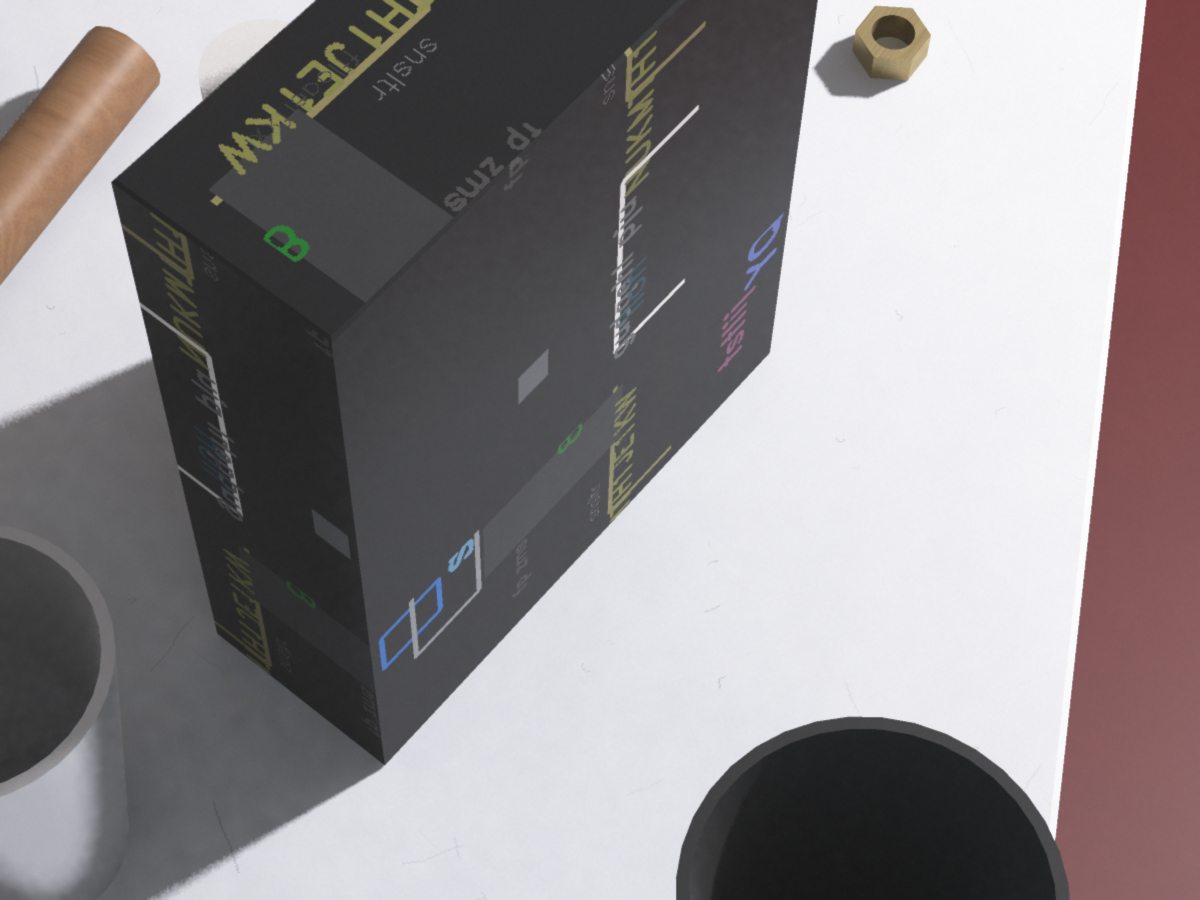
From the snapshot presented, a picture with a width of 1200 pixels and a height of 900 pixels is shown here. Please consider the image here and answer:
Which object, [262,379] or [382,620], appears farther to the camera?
[382,620]

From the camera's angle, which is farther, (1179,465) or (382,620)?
(1179,465)

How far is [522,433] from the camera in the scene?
24.78 inches

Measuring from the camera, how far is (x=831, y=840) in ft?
2.107

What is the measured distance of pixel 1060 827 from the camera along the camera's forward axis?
5.383 ft

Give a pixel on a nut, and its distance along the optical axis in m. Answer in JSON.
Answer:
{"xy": [897, 28], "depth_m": 0.806}

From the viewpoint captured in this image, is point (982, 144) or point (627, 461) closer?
point (627, 461)

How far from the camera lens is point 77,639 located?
627 millimetres

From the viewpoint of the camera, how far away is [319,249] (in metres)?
0.525

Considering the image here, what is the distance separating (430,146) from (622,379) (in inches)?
5.48

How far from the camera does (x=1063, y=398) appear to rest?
2.454ft

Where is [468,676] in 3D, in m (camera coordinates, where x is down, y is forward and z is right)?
(0.058, 0.703, -0.034)

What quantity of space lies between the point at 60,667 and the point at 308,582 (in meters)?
0.067

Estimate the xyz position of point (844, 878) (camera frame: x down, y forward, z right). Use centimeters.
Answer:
(10.3, 65.6, 5.9)

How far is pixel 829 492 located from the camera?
0.732 meters

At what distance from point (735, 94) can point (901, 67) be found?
7.65 inches

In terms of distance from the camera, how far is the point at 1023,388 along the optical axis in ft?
2.459

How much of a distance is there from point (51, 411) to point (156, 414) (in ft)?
0.094
